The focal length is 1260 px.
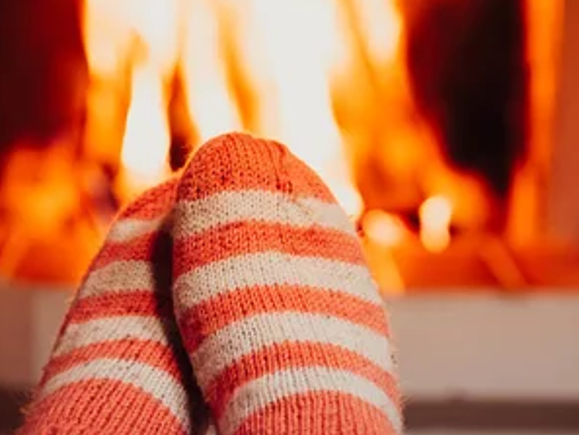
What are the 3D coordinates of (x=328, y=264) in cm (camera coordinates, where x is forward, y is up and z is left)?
(88, -3, -3)

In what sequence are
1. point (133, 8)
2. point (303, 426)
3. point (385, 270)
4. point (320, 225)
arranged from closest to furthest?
1. point (303, 426)
2. point (320, 225)
3. point (385, 270)
4. point (133, 8)

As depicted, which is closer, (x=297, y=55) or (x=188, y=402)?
(x=188, y=402)

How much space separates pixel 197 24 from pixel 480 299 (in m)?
0.47

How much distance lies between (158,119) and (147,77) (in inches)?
1.8

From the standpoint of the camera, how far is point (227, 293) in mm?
842

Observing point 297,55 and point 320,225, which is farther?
point 297,55

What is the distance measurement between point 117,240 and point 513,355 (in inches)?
12.7

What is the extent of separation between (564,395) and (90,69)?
60cm

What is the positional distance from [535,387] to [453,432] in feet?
0.26

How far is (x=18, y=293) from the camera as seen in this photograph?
38.9 inches

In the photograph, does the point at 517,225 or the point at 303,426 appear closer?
the point at 303,426

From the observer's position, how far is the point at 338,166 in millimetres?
1317

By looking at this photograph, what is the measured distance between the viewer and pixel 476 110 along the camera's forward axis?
4.26ft

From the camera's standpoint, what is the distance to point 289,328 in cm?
83

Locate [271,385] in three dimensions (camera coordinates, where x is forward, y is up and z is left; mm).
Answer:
(787, -104, 11)

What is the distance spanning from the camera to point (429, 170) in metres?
1.31

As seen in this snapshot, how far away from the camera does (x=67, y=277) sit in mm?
1025

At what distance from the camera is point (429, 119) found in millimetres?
1303

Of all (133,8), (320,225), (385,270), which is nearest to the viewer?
(320,225)

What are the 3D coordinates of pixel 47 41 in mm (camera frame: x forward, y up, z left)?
(1304, 180, 248)

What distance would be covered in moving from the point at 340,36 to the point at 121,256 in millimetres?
460

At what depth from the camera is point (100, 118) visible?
1311 millimetres
